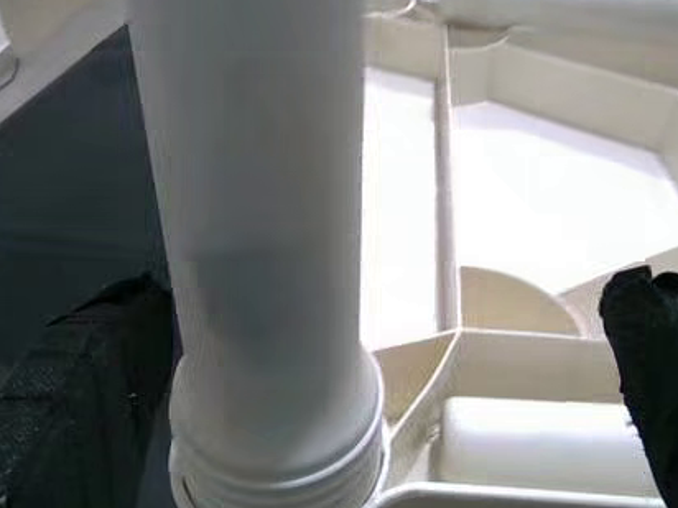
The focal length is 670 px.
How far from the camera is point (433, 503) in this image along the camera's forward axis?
0.152 meters

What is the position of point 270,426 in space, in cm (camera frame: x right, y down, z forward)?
(-1.3, 3.3, 12.7)

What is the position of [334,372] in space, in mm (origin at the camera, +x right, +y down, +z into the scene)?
(-1, 22, 125)

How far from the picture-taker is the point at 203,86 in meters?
0.090

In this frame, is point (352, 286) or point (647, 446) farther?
point (352, 286)

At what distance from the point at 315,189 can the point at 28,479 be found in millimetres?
58

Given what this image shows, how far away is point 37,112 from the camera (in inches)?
14.36

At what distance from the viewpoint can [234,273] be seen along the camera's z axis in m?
0.109

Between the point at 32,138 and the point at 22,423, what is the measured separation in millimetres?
318

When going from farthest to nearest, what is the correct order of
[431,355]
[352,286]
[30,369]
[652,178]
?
1. [652,178]
2. [431,355]
3. [352,286]
4. [30,369]

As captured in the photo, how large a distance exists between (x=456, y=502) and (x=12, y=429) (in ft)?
0.365

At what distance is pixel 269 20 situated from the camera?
0.087 meters

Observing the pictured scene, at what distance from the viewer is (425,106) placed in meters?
0.328

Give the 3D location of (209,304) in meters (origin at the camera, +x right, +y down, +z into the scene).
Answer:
(-0.022, 0.009, 0.113)

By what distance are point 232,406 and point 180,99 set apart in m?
0.059

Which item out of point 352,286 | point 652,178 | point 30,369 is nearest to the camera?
point 30,369

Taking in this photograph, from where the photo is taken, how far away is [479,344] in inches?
7.02

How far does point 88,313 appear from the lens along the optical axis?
0.088 meters

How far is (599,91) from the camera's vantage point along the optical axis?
307 millimetres

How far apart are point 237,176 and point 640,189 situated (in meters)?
0.227

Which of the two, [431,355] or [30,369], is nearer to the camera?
[30,369]

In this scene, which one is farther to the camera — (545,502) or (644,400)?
(545,502)

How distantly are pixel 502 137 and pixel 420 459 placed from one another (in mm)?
188
